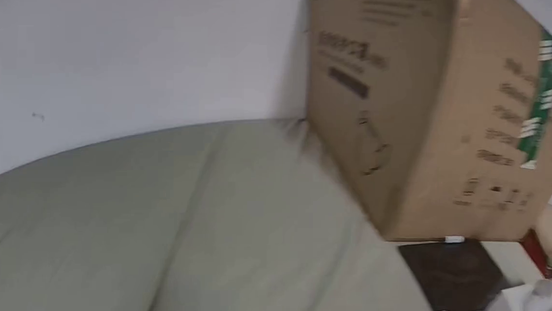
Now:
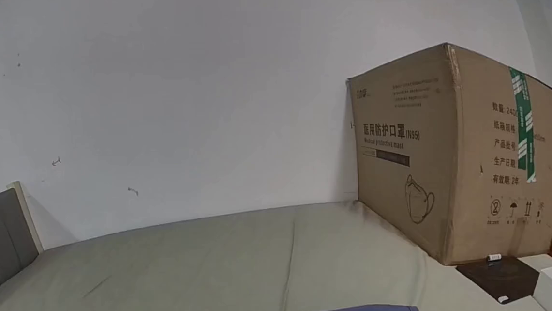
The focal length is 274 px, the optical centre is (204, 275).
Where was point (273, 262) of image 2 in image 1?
[166, 217]
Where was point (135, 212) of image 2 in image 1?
[44, 138]
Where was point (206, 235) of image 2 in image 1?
[109, 167]
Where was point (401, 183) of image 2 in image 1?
[353, 118]
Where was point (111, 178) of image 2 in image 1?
[14, 105]
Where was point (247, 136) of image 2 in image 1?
[166, 41]
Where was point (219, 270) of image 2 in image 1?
[104, 228]
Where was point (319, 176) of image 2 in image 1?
[257, 87]
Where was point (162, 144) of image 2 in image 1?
[63, 59]
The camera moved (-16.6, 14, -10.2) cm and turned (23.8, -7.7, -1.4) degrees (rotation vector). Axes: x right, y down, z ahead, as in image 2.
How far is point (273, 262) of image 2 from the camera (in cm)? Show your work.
Same point in image 1: (166, 217)
Lens distortion: small
Without the rotation = (166, 217) rotated by (-23.8, 7.7, 1.4) degrees = (204, 332)
Parallax in y = 332 − 262 = 70 px
Pixels from centre = 332 − 275 = 57 px
Depth = (focal length × move down − pixels from centre × move ahead) / parallax = (274 × 14 − 57 × (-10.2)) / 70 = (3836 − (-581.4)) / 70 = 4417.4 / 70 = 63.1 cm
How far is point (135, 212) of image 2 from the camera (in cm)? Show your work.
Same point in image 1: (44, 138)
Lens distortion: too large to triangulate
Estimated depth ≈ 114.4 cm
